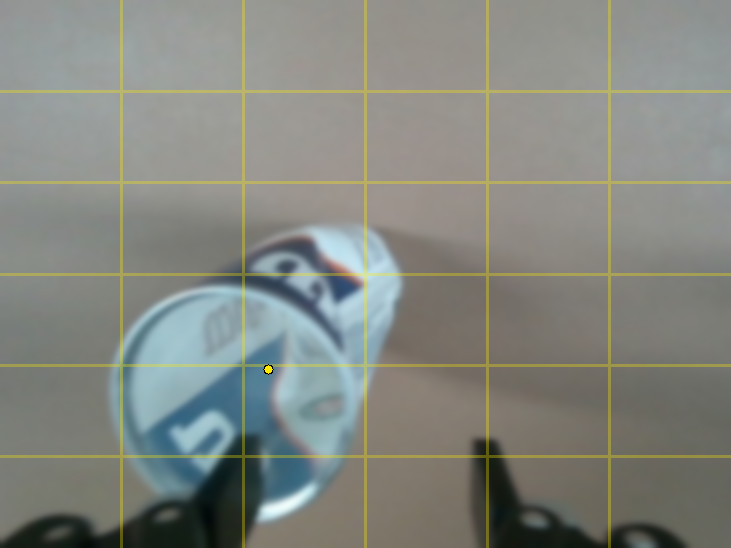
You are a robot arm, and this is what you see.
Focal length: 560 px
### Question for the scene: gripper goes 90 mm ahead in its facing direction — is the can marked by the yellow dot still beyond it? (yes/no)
No

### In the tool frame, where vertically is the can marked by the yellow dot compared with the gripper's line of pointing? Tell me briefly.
That's 23 mm up, gripper frame.

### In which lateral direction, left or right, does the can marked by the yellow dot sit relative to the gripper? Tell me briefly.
Left.

